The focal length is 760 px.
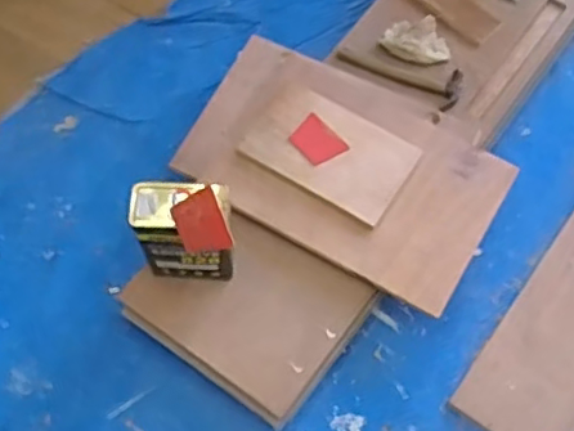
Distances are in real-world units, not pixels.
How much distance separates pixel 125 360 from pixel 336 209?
0.523m

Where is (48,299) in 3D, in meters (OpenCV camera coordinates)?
(-0.497, 0.176, 1.579)

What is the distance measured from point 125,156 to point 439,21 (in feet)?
2.570

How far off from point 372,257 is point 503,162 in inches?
14.48

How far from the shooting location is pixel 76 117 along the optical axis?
177.2cm

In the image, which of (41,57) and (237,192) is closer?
(237,192)

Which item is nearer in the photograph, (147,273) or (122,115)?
(147,273)

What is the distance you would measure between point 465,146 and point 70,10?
1021 millimetres

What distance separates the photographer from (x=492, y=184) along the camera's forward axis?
62.77 inches

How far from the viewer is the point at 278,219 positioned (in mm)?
1526

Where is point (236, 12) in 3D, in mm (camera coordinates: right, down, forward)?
(-123, -492, 1888)

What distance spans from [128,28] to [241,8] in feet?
0.913

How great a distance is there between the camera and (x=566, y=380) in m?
1.502

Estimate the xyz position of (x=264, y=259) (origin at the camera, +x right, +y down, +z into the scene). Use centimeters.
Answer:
(-4.4, 8.9, 150.3)

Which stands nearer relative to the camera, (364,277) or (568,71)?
(364,277)

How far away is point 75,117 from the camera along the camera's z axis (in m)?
1.774

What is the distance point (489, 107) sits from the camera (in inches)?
66.80

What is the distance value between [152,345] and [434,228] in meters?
0.618

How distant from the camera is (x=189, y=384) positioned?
4.824 ft

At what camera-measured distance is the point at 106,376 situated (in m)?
1.511

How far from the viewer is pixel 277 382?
4.745 ft
